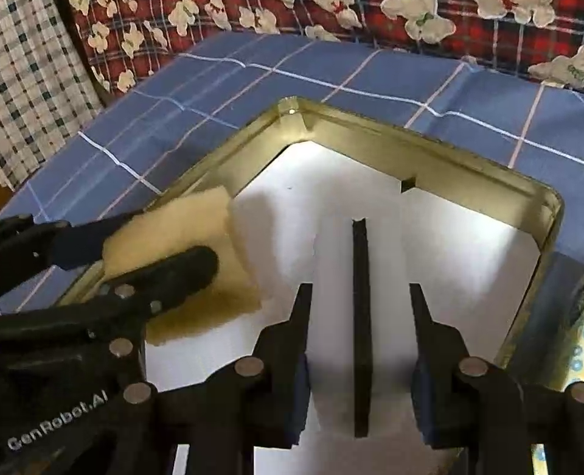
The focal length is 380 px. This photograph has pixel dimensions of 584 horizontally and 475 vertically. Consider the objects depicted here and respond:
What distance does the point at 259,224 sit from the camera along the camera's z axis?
24.3 cm

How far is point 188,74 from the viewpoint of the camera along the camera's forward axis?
0.425 meters

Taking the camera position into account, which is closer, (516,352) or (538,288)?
(538,288)

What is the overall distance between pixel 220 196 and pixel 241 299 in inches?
1.91

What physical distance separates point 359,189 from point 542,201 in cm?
11.7

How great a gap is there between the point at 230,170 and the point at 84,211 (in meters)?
0.165

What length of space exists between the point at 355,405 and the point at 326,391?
11mm

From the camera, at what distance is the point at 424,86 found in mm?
305

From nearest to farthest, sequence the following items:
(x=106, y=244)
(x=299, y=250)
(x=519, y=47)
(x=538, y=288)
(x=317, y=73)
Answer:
1. (x=538, y=288)
2. (x=106, y=244)
3. (x=299, y=250)
4. (x=519, y=47)
5. (x=317, y=73)

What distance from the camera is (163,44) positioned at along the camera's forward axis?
24.26 inches

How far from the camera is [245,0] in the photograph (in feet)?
1.434

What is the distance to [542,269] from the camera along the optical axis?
13.3cm

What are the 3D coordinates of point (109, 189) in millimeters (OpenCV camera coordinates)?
(-171, -39, 316)

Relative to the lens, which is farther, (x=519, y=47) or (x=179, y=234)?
(x=519, y=47)

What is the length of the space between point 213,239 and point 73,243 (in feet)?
0.221

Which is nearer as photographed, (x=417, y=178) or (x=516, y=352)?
(x=516, y=352)

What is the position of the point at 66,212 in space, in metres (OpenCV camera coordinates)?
(-0.220, -0.017, 0.312)

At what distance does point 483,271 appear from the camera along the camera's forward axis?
7.28 inches

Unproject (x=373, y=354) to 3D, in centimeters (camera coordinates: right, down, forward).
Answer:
(1.8, 2.8, 8.4)

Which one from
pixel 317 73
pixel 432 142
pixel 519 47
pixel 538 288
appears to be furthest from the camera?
pixel 317 73

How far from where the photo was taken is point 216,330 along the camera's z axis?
204mm

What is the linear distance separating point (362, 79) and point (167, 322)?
28.4cm

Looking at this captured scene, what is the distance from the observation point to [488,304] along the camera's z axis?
0.570ft
